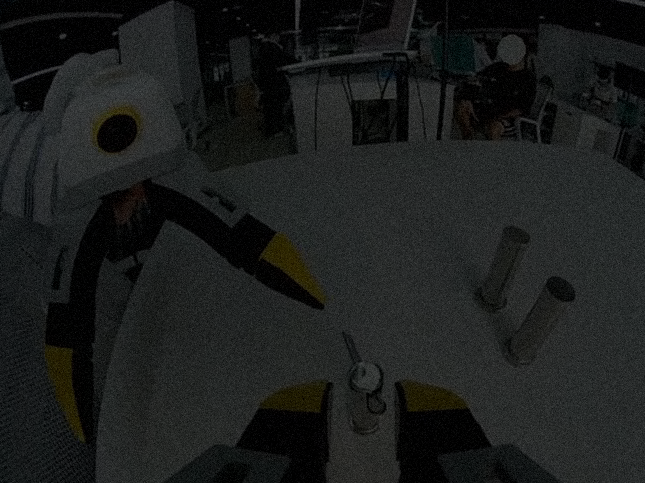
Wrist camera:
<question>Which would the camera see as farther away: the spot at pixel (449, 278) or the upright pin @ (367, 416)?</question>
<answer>the spot at pixel (449, 278)</answer>
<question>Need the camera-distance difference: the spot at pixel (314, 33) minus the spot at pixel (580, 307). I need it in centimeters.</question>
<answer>roughly 371.3 centimeters</answer>
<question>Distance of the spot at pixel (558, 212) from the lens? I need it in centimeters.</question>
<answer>roughly 27.4 centimeters</answer>
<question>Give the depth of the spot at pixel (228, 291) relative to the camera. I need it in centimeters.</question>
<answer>roughly 22.6 centimeters</answer>
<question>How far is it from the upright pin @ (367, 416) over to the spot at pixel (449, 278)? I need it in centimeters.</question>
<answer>roughly 14.1 centimeters</answer>
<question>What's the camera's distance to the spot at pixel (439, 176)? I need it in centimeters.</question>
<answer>roughly 36.4 centimeters</answer>
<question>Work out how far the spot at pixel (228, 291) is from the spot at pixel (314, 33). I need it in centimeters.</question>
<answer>roughly 513.8 centimeters</answer>
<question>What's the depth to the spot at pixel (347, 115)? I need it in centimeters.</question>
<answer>roughly 178.6 centimeters</answer>
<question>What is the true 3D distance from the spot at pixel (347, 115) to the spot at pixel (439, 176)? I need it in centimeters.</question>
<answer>roughly 161.6 centimeters</answer>
